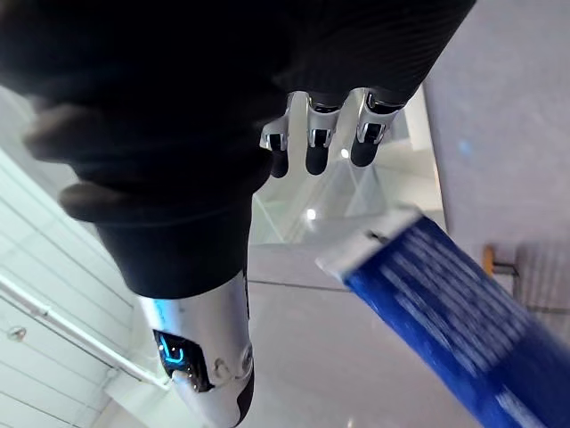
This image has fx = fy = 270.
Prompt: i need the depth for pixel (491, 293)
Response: It's about 14.7 centimeters away.

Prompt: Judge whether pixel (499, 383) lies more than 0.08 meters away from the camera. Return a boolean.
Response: true

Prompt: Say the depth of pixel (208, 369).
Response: Approximately 7.3 centimeters.

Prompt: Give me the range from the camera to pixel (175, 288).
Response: Pixel (175, 288) sits about 6.5 centimeters away.

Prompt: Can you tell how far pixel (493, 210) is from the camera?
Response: I'd estimate 44.3 centimeters.

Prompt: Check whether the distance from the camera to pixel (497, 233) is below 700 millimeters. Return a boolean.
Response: true

